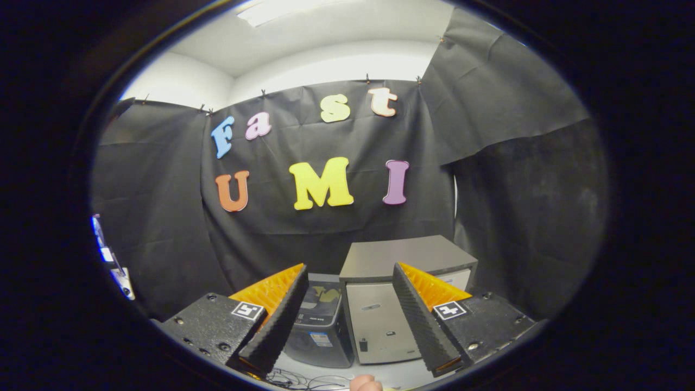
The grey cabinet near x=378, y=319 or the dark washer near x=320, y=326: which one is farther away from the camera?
dark washer

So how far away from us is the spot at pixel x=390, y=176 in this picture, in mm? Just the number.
934

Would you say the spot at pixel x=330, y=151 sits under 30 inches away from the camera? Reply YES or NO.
NO.

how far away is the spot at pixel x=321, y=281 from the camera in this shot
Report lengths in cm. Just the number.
69.2

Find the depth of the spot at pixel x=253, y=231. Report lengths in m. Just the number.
0.953

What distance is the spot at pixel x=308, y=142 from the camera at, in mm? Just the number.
932

